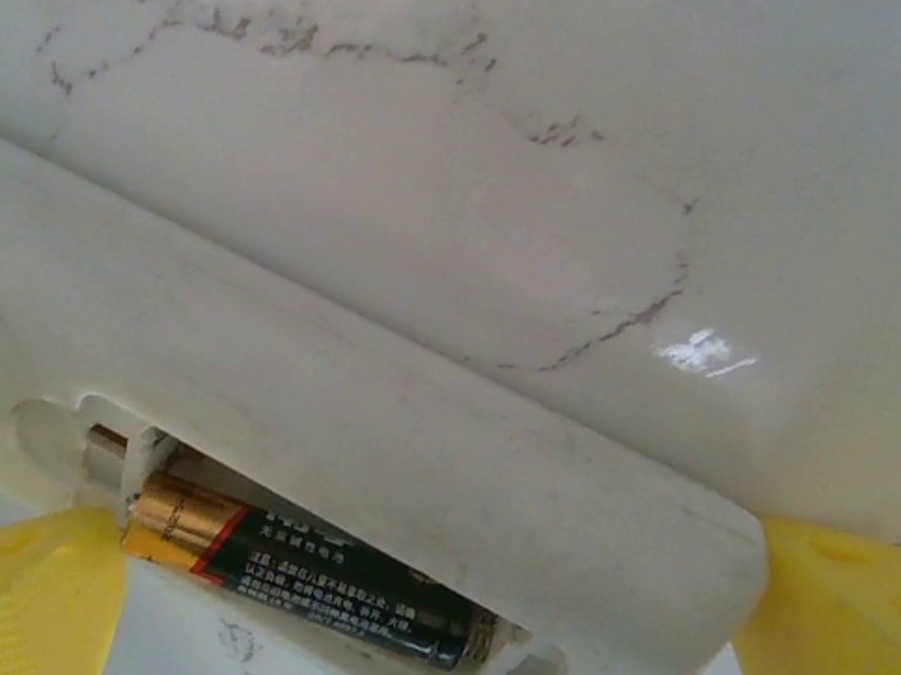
Is the robot hand farther left than the dark battery at pixel (325, 569)?
Answer:
No.
Which 3D move takes the remote control at pixel (381, 373) to the dark battery at pixel (325, 569), stated as camera left/right, up/down and forward/back distances? Answer in centimetres.
Answer:
0.7cm to the left; 2.4cm down; 0.7cm forward.
